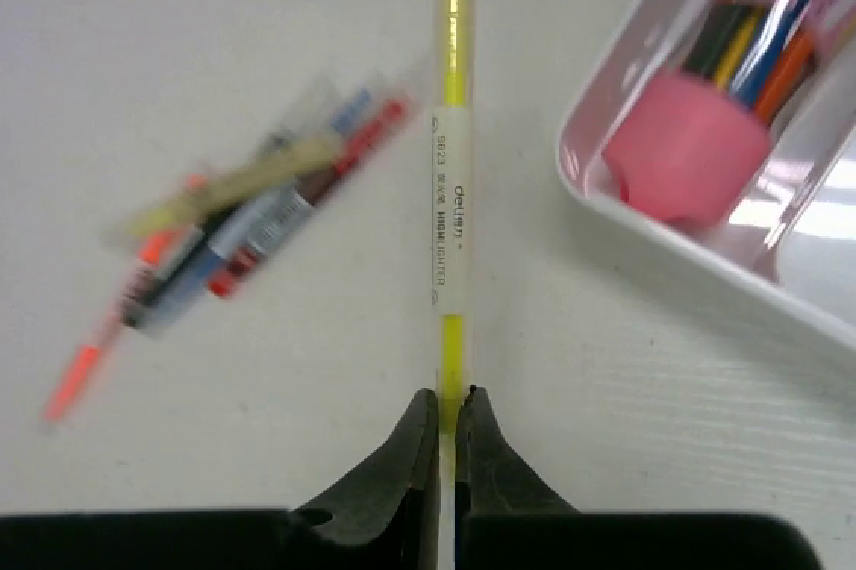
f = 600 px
Question: To move the pink cap located at 688,146 toward the frame edge it is already nearest, should the wrist yaw right or left? Format: JSON
Answer: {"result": "left"}

Question: Which side should I shove the white compartmented tray located at 840,235 from, left or right, so it slides out of the frame across the more distant side edge? Format: JSON
Answer: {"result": "right"}

